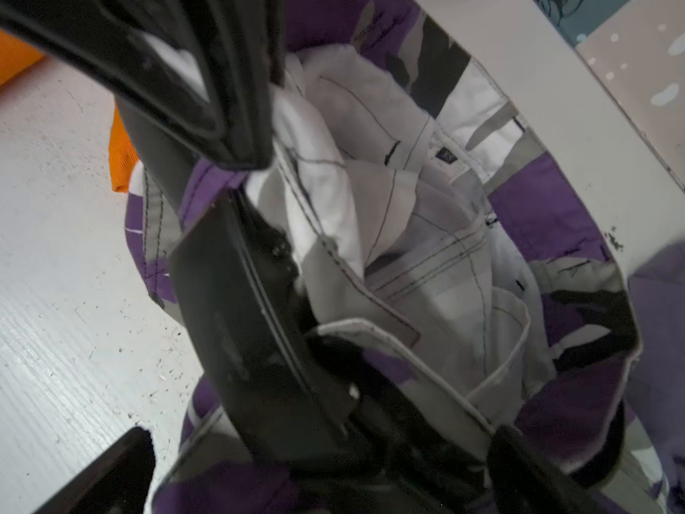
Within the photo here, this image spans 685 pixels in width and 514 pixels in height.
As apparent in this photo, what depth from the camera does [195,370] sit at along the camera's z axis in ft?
0.825

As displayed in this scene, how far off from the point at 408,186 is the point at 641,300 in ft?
1.134

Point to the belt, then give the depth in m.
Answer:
(252, 327), 0.083 m

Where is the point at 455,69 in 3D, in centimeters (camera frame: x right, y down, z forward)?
(6.1, -9.6, 18.9)

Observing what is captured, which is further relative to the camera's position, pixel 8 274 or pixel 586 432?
pixel 8 274

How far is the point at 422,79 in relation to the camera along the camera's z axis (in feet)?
0.632

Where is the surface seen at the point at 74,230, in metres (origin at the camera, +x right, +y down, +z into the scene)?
(-0.199, -0.019, 0.241)

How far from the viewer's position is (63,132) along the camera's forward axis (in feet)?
0.817

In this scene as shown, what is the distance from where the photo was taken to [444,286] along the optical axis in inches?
6.69

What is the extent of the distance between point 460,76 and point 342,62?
0.223 ft

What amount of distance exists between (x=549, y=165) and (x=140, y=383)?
0.994 feet

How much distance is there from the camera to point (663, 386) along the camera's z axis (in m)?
0.328

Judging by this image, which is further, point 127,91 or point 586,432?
point 586,432

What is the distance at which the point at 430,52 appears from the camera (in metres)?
0.182

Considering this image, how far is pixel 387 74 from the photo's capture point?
0.188m

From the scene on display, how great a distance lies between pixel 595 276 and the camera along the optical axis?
223mm

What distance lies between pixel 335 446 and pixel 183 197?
73mm

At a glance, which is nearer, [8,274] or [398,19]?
[398,19]
